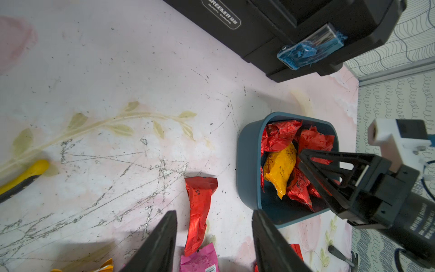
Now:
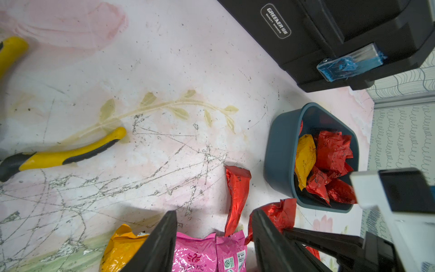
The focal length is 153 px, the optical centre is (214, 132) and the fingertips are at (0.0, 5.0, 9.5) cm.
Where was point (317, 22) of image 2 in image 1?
[262, 7]
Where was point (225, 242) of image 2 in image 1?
[192, 260]
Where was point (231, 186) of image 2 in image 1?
[190, 200]
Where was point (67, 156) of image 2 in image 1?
out of view
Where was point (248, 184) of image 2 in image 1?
[210, 196]
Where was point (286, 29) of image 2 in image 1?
[235, 19]
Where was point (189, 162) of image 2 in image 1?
[139, 182]
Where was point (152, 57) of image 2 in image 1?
[76, 72]
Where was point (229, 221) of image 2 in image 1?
[189, 238]
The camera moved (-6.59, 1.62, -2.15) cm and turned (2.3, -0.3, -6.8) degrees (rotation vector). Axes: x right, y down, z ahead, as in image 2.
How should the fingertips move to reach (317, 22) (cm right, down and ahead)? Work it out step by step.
Same point in image 1: (262, 7)
Lens distortion: small
With the camera's turn undone = (262, 7) rotated by (-2.3, 0.3, 6.8) degrees = (275, 23)
Parallax in x = 275 − 317 = -42 px
Pixels from centre = 275 − 214 = 61 px
Depth = (focal length × move right − pixels from centre × move ahead) / parallax = (153 × (-6.59) − 61 × (-2.15)) / (-42) = (-1008.27 − (-131.15)) / (-42) = -877.12 / (-42) = 20.9 cm
Right of the camera ≈ 14.2 cm
Down from the camera ≈ -14.1 cm
From the fingertips = (right, down, depth) − fingertips = (14.2, -14.1, 20.9) − (0.0, 5.0, 9.5) = (14.2, -19.1, 11.4) cm
Would the fingertips close on that exact spot? no
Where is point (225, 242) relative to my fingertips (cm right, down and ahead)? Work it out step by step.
Same point in image 1: (192, 260)
Lens distortion: small
With the camera's turn undone = (192, 260) rotated by (-2.3, 0.3, 6.8) degrees = (176, 267)
Parallax in x = 176 − 225 = -49 px
Pixels from centre = 176 − 214 = -38 px
Depth = (focal length × move right − pixels from centre × move ahead) / parallax = (153 × (-6.59) − (-38) × (-2.15)) / (-49) = (-1008.27 − 81.7) / (-49) = -1089.97 / (-49) = 22.2 cm
Right of the camera ≈ 1.5 cm
Down from the camera ≈ 15.0 cm
From the fingertips = (right, down, depth) − fingertips = (1.5, 15.0, 22.2) − (0.0, 5.0, 9.5) = (1.5, 10.0, 12.7) cm
Would the fingertips close on that exact spot? no
